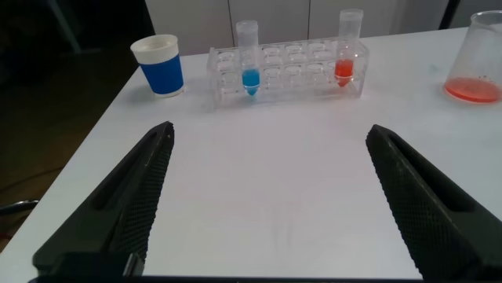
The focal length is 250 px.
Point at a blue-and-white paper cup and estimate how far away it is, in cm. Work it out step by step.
Pixel: (155, 50)
Opposite edges: (152, 36), (161, 96)
Span in pixels = sqrt((161 - 152)^2 + (96 - 36)^2) = 61 px
True span: about 10.7 cm
Depth = focal length * true span / span in pixels = 250 * 10.7 / 61 = 43.9 cm
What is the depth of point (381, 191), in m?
0.27
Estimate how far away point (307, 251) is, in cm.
22.6
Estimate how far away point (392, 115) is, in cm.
36.1
